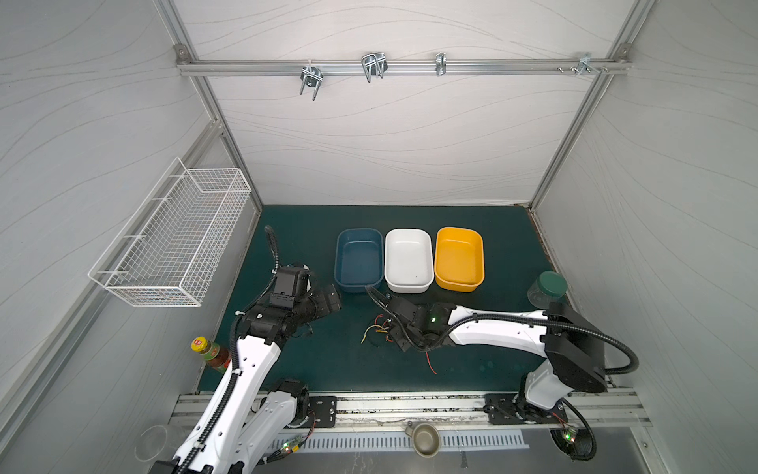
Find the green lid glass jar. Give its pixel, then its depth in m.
(546, 290), 0.867 m
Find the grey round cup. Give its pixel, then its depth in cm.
(426, 441), 70.4 cm
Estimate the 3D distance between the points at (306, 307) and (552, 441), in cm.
68.6
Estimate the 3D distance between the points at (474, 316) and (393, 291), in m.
0.460
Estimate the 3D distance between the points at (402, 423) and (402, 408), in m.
0.034
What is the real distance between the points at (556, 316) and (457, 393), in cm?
44.6
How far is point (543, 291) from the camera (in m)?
0.877
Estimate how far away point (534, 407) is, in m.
0.637
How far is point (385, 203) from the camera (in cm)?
126.4
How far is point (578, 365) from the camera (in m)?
0.433
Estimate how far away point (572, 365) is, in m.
0.428
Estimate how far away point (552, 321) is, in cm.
46.4
